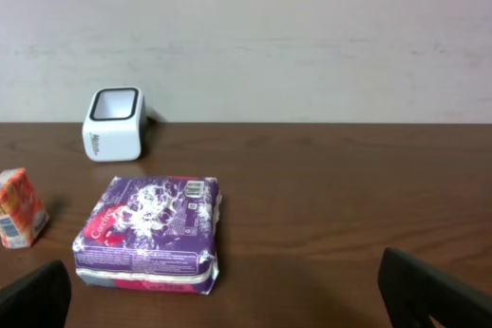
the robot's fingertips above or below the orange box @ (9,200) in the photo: Below.
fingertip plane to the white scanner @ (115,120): 381 millimetres.
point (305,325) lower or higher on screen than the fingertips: Lower.
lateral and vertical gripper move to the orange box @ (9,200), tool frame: Left 209 millimetres and down 83 millimetres.
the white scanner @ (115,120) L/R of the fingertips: Left.
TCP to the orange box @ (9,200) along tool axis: 192 millimetres.
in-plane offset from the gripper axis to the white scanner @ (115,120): Left 156 millimetres and down 54 millimetres.
